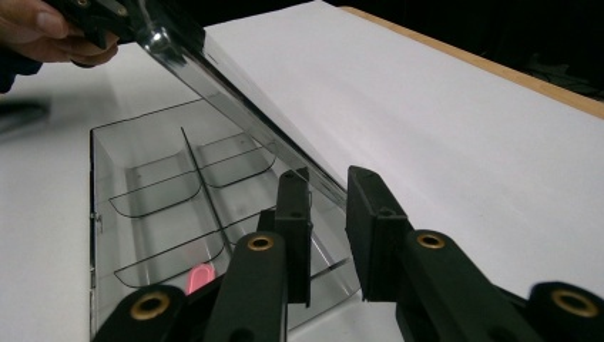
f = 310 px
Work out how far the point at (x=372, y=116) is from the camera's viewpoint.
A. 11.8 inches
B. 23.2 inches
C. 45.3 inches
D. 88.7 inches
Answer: A
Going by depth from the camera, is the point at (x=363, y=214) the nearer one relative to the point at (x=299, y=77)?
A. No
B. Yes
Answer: B
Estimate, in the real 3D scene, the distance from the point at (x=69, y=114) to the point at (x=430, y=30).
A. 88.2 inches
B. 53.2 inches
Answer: B
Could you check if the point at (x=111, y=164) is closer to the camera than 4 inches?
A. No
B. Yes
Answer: A
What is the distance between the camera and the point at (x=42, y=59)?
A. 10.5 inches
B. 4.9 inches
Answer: A
